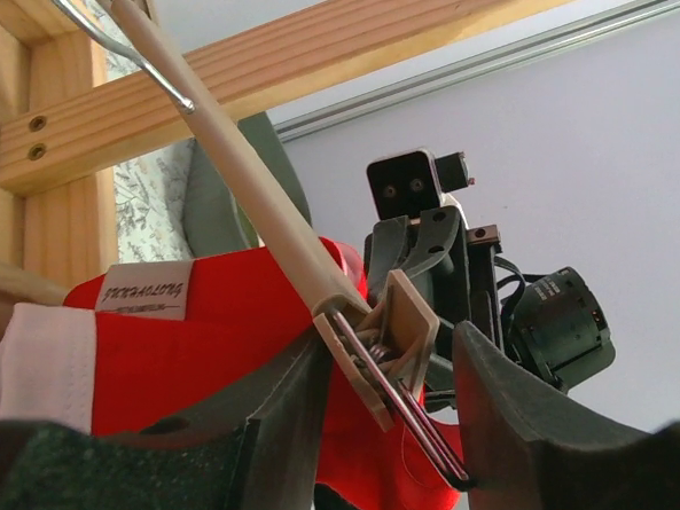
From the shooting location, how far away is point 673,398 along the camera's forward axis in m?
0.667

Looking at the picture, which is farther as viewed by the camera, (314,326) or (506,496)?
(314,326)

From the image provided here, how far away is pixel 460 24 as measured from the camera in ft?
0.816

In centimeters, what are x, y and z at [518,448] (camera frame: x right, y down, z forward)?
(2.3, 2.5, 6.2)

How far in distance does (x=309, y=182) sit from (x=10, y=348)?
2.471ft

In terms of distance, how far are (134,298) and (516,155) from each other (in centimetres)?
75.2

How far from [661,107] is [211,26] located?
2.263 ft

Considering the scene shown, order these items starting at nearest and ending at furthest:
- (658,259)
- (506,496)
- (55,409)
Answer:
1. (506,496)
2. (55,409)
3. (658,259)

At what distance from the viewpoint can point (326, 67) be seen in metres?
0.259

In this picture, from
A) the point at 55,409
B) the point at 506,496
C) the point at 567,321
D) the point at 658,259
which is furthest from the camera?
the point at 658,259

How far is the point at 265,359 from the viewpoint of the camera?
153 millimetres

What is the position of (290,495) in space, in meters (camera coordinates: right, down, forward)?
(-0.009, 0.044, 0.090)

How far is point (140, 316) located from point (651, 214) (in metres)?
0.792

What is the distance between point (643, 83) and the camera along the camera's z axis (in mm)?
766

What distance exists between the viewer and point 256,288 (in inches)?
6.44

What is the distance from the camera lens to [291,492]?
0.091 m

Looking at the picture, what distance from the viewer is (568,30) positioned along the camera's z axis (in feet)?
2.599

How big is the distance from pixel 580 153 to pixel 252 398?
2.694ft

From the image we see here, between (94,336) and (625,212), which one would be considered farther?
(625,212)

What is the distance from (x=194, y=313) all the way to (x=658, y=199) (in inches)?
31.17

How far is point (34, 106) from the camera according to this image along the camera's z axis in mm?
338

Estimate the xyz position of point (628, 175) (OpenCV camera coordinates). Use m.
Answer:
(0.465, -0.128, 0.744)

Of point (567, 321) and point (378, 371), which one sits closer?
point (378, 371)
